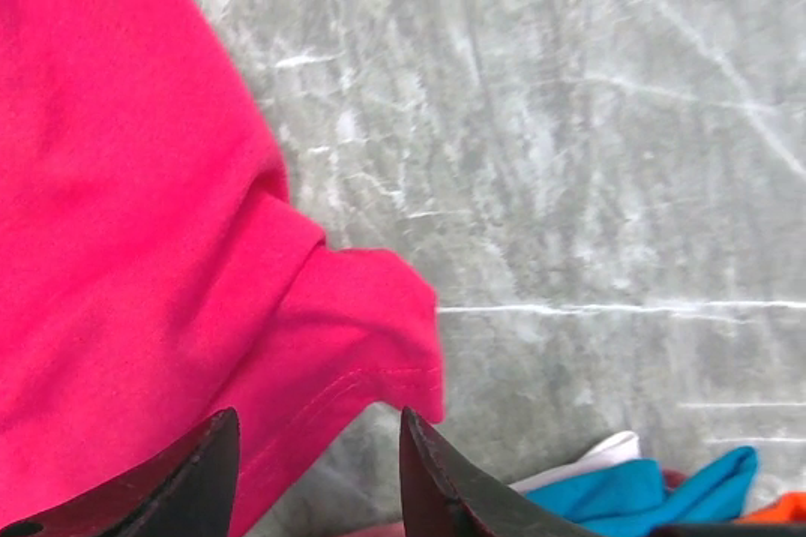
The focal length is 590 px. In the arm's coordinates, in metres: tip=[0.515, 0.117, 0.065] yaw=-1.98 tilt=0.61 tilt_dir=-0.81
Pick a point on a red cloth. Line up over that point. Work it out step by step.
Red cloth: at (83, 266)
Going straight down, the gripper lands at: (295, 384)
Offset right in the image ≈ -0.055 m
Offset up in the image ≈ 0.037 m
Image right, in the arm's axes = (cos(yaw), sin(yaw)) = (cos(-1.98), sin(-1.98)) = (-0.398, -0.917)
Image up, in the arm's axes = (-sin(yaw), cos(yaw)) = (0.917, -0.398)
Move = offset right × image right + offset up × image up = -0.055 × (-0.398, -0.917) + 0.037 × (0.917, -0.398) = (0.056, 0.036) m
New position = tip + move = (0.515, 0.117) + (0.056, 0.036) = (0.571, 0.153) m
Length of the move = √(0.056² + 0.036²) = 0.067 m
Lined up to begin with (within 0.02 m)? 0.067 ≥ 0.02, so no
